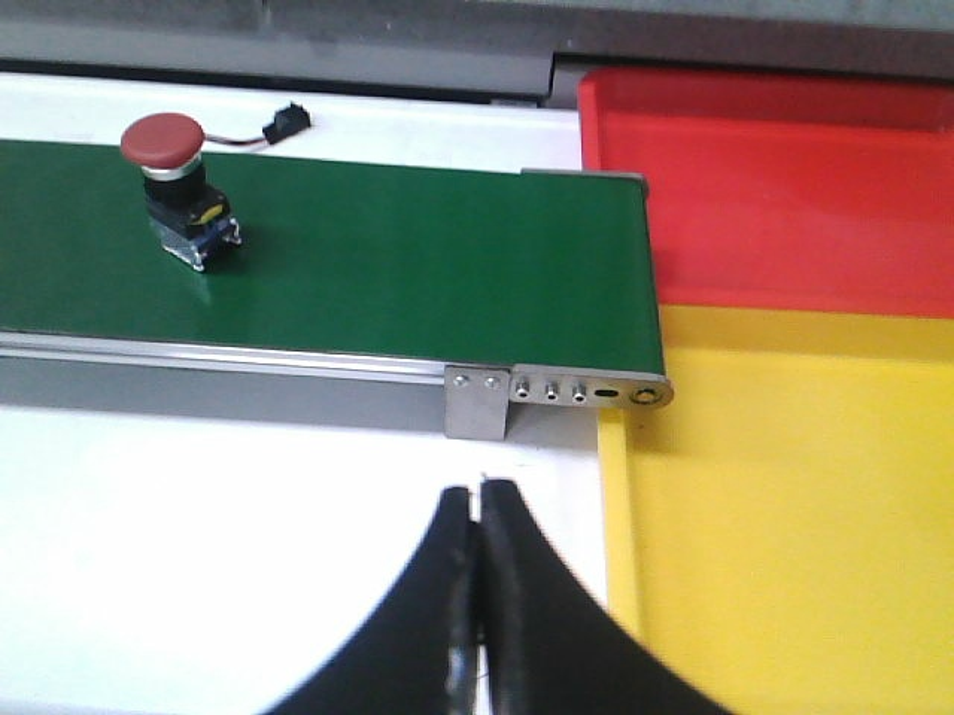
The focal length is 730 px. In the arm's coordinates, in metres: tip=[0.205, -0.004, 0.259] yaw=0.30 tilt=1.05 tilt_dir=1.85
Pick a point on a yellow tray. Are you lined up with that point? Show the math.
Yellow tray: pixel (790, 507)
Where the gripper would land if lowered vertically: below the picture
Offset right in the picture ≈ 0.167 m
Offset up in the picture ≈ 0.130 m
Picture right, in the arm's axes = (cos(yaw), sin(yaw)) = (cos(0.30), sin(0.30)) = (0.955, 0.296)
Picture up, in the arm's axes = (-sin(yaw), cos(yaw)) = (-0.296, 0.955)
Move = offset right × picture right + offset up × picture up = 0.167 × (0.955, 0.296) + 0.130 × (-0.296, 0.955) = (0.121, 0.174) m
Target = tip + move = (0.205, -0.004) + (0.121, 0.174) = (0.326, 0.170) m
Distance to move = √(0.121² + 0.174²) = 0.212 m
Lined up (within 0.02 m)? 0.212 ≥ 0.02, so no
